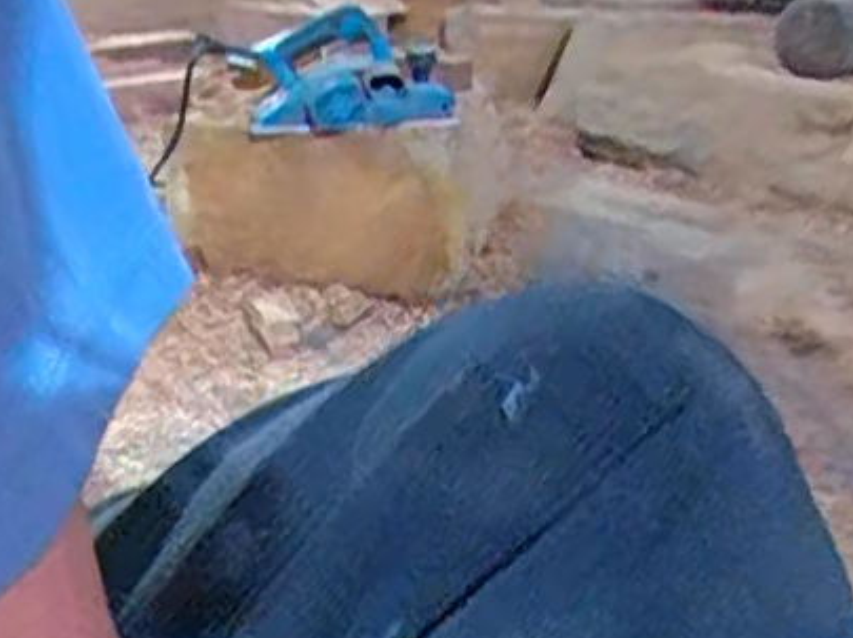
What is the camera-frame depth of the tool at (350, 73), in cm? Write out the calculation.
Edges: (235, 65), (431, 49)
Real size across the line of sight ≈ 24.0 cm
Size in the image = √((431 − 235)² + (65 − 49)²) = 197 px
Focal length ≈ 1180 px
Depth = focal length × real size ÷ size in the image = 1180 × 24.0 ÷ 197 = 143.8 cm
